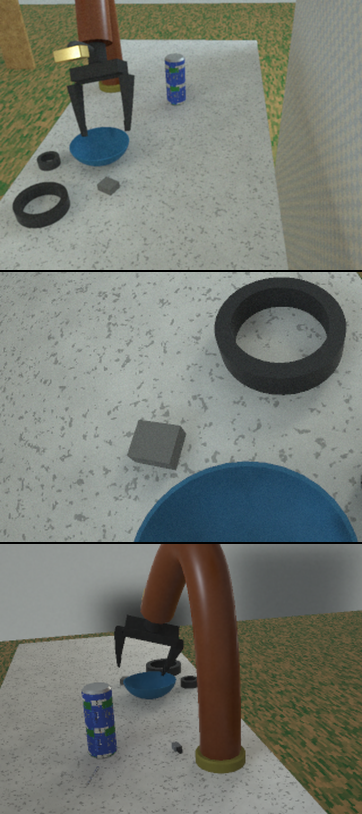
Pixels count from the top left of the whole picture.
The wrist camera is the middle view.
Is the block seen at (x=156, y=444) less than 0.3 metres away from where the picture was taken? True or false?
True
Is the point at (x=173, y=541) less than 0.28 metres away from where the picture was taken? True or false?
True
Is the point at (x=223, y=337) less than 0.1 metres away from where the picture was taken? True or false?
False
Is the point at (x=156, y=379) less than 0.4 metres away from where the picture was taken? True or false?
True
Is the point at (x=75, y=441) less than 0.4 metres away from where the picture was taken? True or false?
True
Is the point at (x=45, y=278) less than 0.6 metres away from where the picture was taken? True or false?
True
